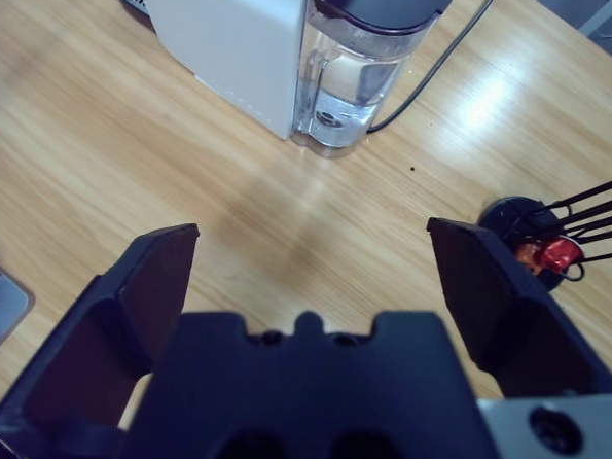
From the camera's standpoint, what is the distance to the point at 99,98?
0.33 metres

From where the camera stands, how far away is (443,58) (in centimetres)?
38.9

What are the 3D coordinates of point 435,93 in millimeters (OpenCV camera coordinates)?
(159, -167, 379)

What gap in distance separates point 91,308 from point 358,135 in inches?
11.37

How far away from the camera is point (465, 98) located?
15.05 inches

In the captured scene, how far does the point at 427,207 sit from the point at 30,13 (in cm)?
50.8

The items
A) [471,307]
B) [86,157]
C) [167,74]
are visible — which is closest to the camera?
[471,307]

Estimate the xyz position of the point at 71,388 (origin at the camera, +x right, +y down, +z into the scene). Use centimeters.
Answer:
(-4.7, 3.2, 6.0)

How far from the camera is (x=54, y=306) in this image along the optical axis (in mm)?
275

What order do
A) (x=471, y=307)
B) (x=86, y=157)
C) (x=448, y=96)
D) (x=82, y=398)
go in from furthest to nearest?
1. (x=448, y=96)
2. (x=86, y=157)
3. (x=471, y=307)
4. (x=82, y=398)

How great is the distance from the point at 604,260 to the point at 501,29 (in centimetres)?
32.8

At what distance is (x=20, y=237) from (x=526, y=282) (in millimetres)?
388

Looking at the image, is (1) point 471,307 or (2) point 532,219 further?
(2) point 532,219

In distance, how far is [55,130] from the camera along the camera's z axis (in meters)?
0.32

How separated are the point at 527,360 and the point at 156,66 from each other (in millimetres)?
411

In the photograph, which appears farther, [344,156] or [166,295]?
[344,156]

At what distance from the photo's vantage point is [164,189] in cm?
31.2

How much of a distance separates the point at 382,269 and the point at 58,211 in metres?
0.33

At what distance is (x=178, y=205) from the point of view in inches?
12.20

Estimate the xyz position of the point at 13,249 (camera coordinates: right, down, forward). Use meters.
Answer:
(-0.275, 0.019, 0.282)

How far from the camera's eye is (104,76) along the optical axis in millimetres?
336

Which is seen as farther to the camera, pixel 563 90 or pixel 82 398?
pixel 563 90

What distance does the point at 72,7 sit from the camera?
0.35m
